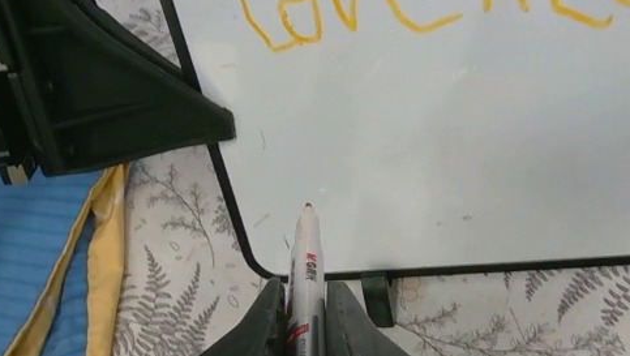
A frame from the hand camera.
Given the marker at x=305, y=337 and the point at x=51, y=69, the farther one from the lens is the point at x=51, y=69.
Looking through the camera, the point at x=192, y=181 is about 38.7 cm away.
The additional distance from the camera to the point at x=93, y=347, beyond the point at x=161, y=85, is 7.5 cm.
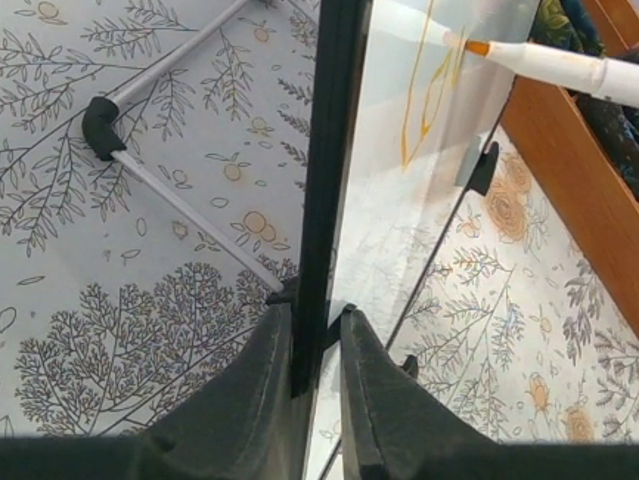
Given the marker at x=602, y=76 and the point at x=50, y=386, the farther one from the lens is the point at x=50, y=386.
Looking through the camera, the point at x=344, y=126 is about 9.3 cm away.
